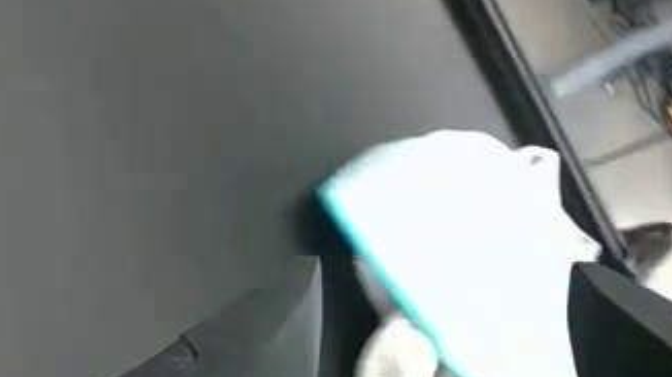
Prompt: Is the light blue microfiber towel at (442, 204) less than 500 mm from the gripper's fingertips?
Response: Yes.

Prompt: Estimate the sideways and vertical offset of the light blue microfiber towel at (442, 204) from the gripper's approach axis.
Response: Right by 17 mm, down by 87 mm.

